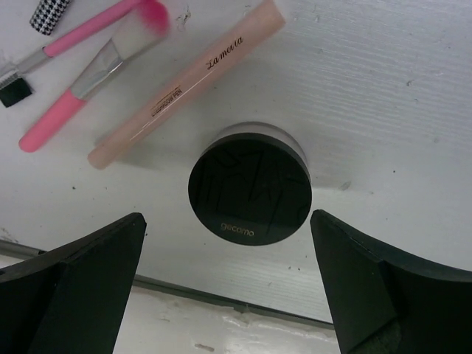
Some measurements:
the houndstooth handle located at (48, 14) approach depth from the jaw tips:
0.070 m
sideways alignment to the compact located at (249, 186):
Right 0.011 m
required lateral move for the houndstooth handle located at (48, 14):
Left
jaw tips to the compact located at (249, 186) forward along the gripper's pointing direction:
0.008 m
